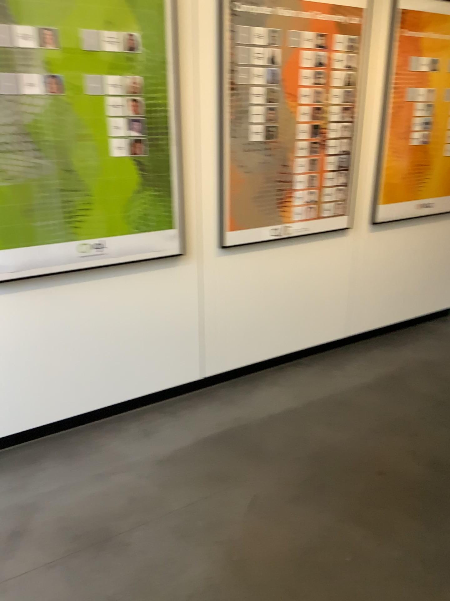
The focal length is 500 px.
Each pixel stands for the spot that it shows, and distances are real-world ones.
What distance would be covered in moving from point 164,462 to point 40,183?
1.36 m

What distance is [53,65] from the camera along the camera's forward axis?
2002 mm

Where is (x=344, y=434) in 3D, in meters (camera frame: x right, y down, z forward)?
(0.61, 0.71, 2.52)

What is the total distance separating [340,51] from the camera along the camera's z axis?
104 inches

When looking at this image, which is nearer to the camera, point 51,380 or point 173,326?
point 51,380

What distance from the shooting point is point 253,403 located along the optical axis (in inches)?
110

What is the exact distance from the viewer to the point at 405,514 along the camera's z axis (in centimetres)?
202

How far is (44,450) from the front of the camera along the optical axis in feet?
7.89

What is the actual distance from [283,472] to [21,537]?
3.65ft

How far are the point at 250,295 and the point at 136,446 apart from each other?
3.41 ft

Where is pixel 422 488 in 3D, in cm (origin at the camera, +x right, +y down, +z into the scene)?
(86, 84, 216)

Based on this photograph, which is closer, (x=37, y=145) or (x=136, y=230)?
(x=37, y=145)

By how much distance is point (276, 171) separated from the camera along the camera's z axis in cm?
269

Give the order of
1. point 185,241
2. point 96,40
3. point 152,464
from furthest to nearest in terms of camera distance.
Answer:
point 185,241 > point 152,464 > point 96,40

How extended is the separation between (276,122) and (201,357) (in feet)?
4.39

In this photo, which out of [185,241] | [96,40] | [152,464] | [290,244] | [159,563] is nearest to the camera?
[159,563]

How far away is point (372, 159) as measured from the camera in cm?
300

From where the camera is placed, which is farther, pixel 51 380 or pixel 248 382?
pixel 248 382

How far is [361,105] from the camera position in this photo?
2852 millimetres

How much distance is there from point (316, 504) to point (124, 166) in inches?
66.3

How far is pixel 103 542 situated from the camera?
1.90 meters

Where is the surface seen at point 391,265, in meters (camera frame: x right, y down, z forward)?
(1.14, -0.19, 3.39)

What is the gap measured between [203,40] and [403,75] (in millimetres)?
1303
